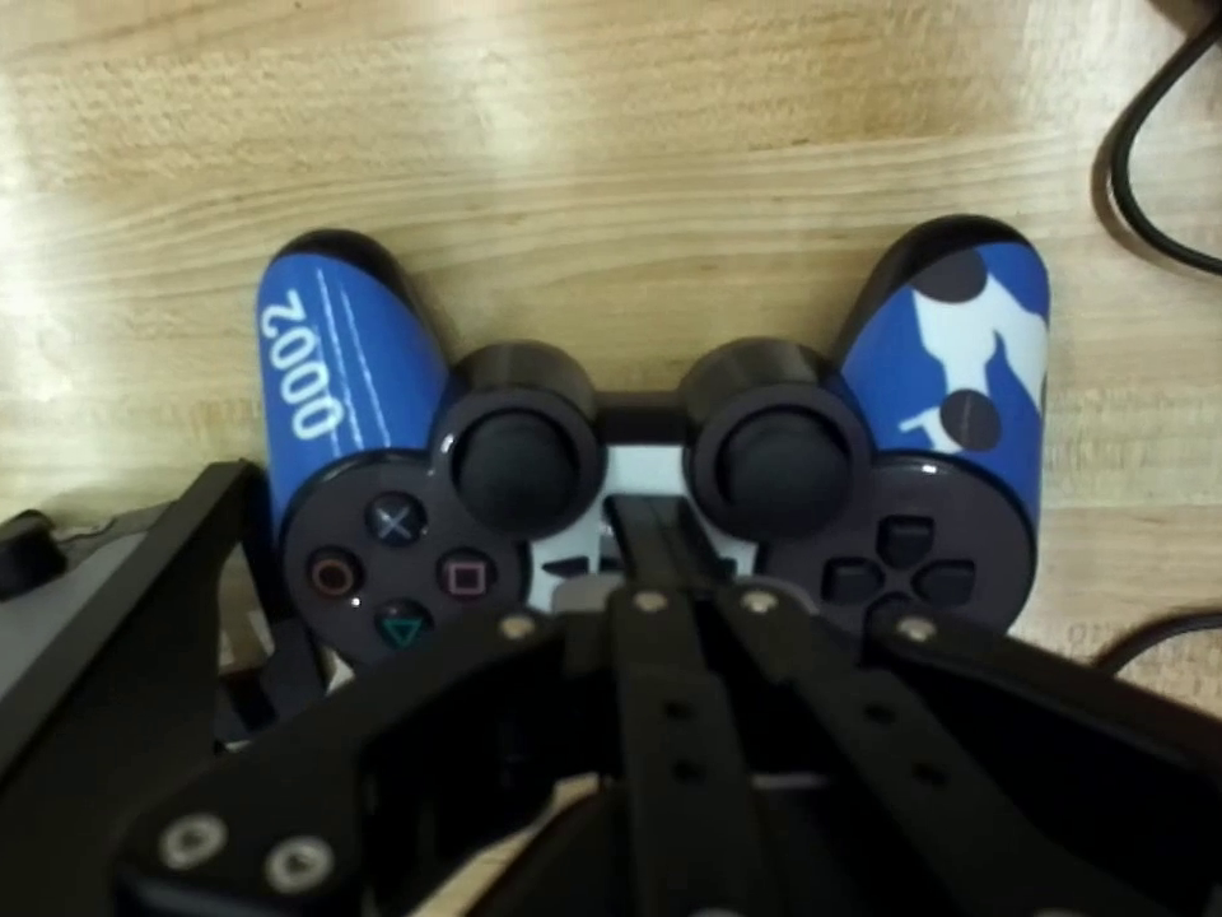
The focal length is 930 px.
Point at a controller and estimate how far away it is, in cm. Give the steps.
Position in the image: (848, 456)
Edge pixels: (269, 449), (1041, 433)
Apparent size = √((1041 − 269)² + (449 − 433)²) = 772 px
Actual size ≈ 13.8 cm
Depth = focal length × actual size / apparent size = 930 × 13.8 / 772 = 16.6 cm
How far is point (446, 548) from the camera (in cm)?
17.1
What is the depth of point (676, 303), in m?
0.203
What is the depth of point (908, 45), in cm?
18.6
